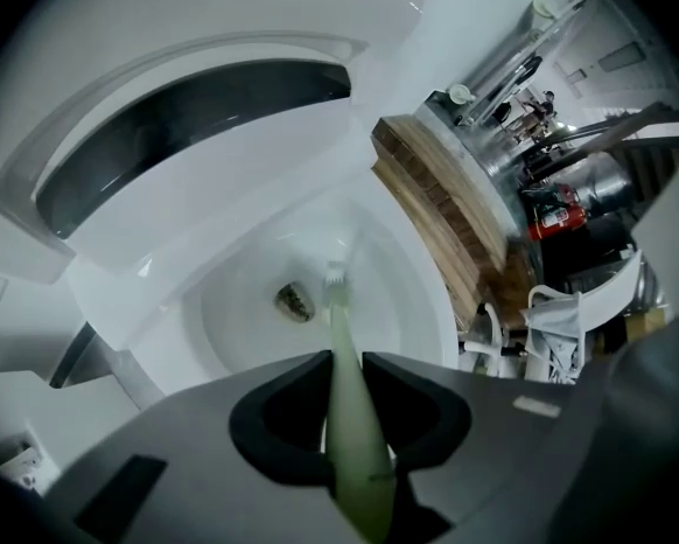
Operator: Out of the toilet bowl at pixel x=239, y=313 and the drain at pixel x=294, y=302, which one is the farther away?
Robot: The drain
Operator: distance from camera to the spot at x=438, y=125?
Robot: Approx. 754 mm
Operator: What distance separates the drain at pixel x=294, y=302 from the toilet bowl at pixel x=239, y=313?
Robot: Approx. 170 mm
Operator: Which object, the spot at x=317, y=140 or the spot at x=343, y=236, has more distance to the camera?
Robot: The spot at x=343, y=236
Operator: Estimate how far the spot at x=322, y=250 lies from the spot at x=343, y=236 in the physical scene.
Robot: Approx. 54 mm
